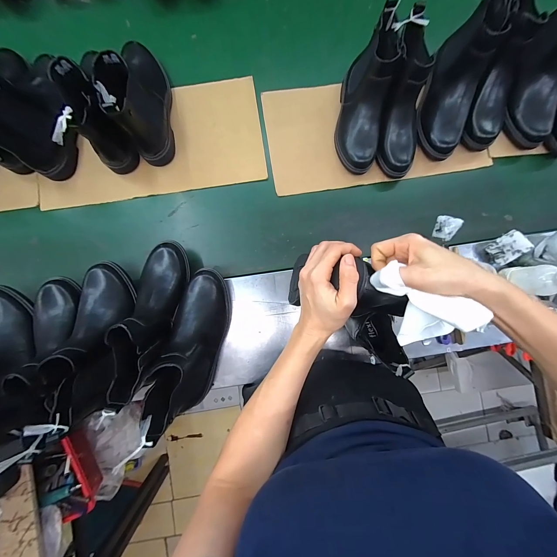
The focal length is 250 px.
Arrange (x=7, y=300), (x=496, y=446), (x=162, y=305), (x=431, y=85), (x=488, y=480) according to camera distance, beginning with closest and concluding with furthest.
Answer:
(x=488, y=480) < (x=162, y=305) < (x=7, y=300) < (x=431, y=85) < (x=496, y=446)

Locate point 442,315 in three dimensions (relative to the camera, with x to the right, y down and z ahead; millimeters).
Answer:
(178, 40, 276)

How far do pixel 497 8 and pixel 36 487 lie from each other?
1437mm

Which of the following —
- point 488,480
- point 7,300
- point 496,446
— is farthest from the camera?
point 496,446

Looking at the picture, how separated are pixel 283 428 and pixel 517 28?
0.810m

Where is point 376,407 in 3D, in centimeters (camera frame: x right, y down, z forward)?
(12.7, 16.7, 32.9)

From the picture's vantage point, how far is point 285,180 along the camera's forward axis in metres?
0.596

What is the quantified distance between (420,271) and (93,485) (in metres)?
0.964

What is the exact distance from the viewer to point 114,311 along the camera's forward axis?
1.634ft

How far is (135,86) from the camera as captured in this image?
464mm

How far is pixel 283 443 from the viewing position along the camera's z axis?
0.316 metres

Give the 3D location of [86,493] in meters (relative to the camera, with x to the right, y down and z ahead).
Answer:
(-0.501, 0.561, 0.663)

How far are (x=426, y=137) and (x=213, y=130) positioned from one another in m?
0.498

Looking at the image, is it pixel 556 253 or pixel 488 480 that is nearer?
pixel 488 480

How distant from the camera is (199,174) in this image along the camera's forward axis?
1.974 ft

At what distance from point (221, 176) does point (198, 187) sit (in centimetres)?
5.9

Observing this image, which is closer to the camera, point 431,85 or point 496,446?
point 431,85

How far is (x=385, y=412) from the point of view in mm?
321

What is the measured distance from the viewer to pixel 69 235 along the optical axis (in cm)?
62.0

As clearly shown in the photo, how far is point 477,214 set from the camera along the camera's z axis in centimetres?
61.0

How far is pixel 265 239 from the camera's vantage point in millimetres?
592

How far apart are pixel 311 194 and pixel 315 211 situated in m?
0.041

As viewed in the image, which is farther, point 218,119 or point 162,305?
point 218,119
